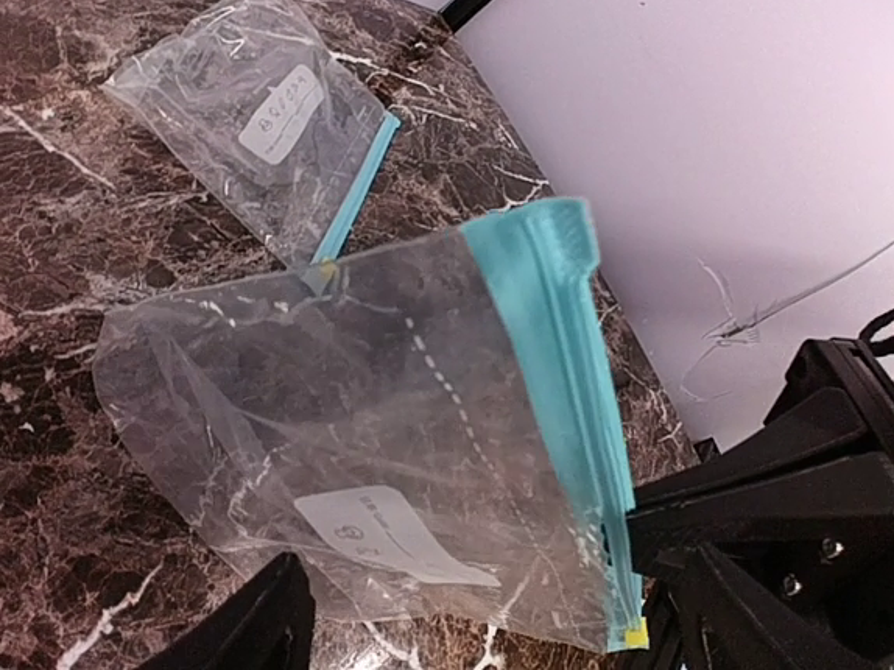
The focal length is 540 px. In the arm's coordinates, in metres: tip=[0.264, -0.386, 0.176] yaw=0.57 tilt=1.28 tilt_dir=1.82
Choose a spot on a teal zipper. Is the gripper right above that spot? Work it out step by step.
Teal zipper: at (534, 250)
Spot straight below the gripper: (215, 610)
Offset right in the image ≈ -0.037 m (as if seen from straight overhead; perspective puts the point's pixel right of the landing spot)
Offset up in the image ≈ 0.030 m
Image right, in the arm's axes = (cos(yaw), sin(yaw)) = (cos(0.57), sin(0.57)) = (0.842, 0.540)
Image up, in the arm's axes = (-sin(yaw), cos(yaw)) = (-0.540, 0.842)
Move = offset right * image right + offset up * image up = -0.037 * (0.842, 0.540) + 0.030 * (-0.540, 0.842) = (-0.047, 0.005) m
Goal = tip + move = (0.264, -0.386) + (-0.047, 0.005) = (0.217, -0.381) m
Length of the move = sqrt((-0.047)^2 + 0.005^2) = 0.047 m
Lined up (within 0.02 m)? 0.047 >= 0.02, so no
